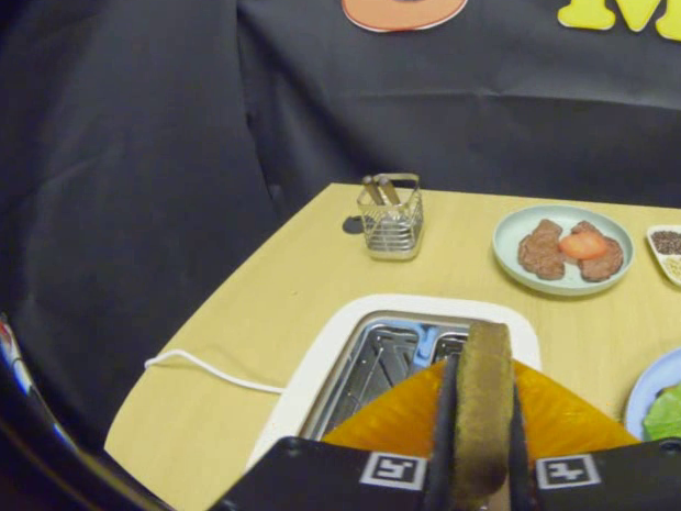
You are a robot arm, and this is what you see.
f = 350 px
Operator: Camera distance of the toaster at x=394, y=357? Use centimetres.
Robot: 20 centimetres or so.
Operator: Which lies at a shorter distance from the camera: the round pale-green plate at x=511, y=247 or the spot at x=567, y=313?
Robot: The spot at x=567, y=313, it seems.
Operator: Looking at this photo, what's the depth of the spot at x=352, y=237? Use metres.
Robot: Looks like 0.57 metres.
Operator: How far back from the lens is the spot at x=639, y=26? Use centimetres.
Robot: About 34 centimetres.
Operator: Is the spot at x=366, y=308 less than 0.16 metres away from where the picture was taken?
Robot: no
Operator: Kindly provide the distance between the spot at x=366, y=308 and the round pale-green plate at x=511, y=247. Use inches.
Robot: They're about 13 inches apart.
